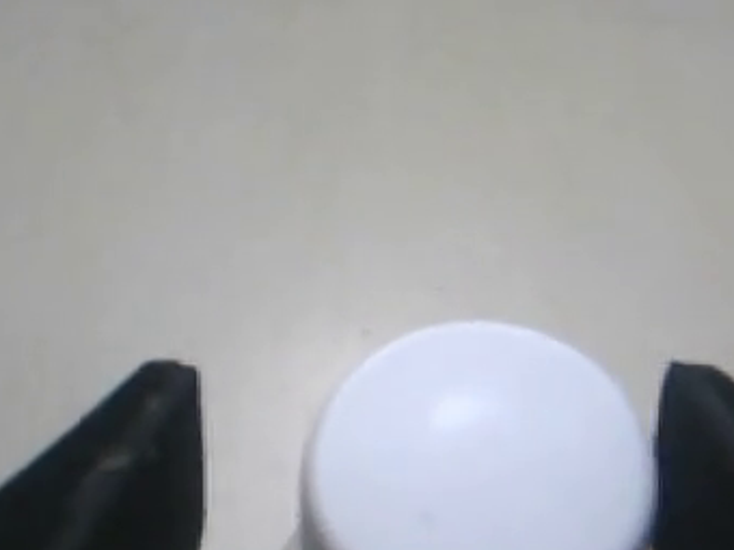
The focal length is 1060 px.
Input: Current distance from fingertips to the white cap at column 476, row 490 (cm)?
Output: approx. 0.9 cm
